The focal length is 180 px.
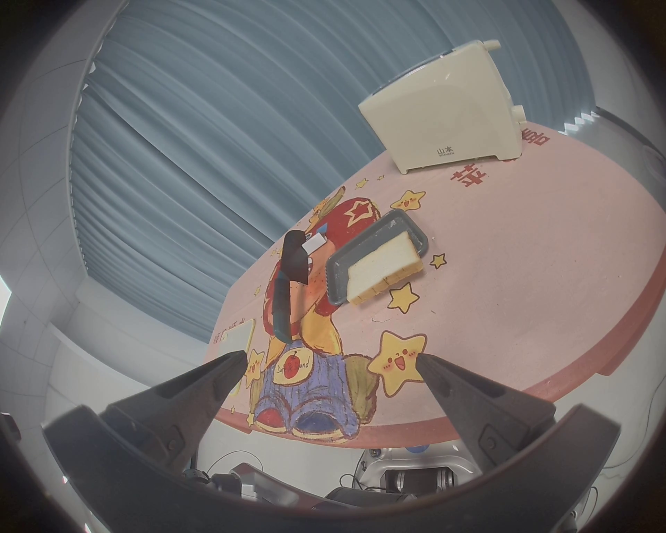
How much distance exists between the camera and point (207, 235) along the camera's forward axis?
1.208m

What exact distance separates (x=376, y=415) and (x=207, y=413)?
14.7 centimetres

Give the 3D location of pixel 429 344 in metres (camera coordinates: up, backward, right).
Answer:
(-0.071, -0.145, 0.089)

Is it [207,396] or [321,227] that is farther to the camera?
[321,227]

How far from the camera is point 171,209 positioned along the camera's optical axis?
1015 millimetres

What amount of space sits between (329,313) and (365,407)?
0.137 m

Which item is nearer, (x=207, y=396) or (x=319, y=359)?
(x=207, y=396)

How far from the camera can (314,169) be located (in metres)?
0.938

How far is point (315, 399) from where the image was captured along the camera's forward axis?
19.0 centimetres

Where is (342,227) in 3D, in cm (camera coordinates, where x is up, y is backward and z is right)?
(8.2, -37.7, 2.1)

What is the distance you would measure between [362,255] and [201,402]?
0.838ft

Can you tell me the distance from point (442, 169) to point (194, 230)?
1.554 m

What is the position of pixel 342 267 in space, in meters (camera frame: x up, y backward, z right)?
(-0.002, -0.291, 0.016)

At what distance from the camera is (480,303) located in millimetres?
130

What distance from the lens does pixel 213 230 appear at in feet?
3.863

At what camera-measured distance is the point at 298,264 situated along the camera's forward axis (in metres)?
0.357

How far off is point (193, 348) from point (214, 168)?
3356mm

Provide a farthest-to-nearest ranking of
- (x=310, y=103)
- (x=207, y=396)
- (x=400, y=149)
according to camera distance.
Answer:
(x=310, y=103), (x=400, y=149), (x=207, y=396)

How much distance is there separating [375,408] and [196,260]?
1803 mm

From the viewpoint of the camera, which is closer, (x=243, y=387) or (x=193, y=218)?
(x=243, y=387)

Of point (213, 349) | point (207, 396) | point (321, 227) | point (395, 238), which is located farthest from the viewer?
point (213, 349)

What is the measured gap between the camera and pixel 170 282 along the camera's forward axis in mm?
1617

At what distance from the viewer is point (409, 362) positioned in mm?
148
